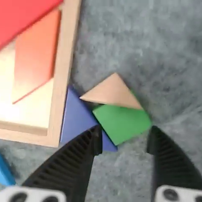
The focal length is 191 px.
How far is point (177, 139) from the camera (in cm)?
16.2
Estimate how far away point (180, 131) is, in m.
0.159
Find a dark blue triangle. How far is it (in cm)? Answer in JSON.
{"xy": [76, 119], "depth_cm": 14.8}
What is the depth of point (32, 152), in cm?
16.4
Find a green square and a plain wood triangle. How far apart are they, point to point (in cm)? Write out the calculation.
Green square: pixel (121, 122), depth ~ 14.9 cm
Plain wood triangle: pixel (112, 93), depth ~ 14.0 cm
Offset in the image plane ~ 2.4 cm
Depth offset = 14.9 - 14.0 = 0.9 cm
Distance = sqrt(offset in the image plane**2 + depth offset**2) = sqrt(2.4**2 + 0.9**2) = 2.6 cm
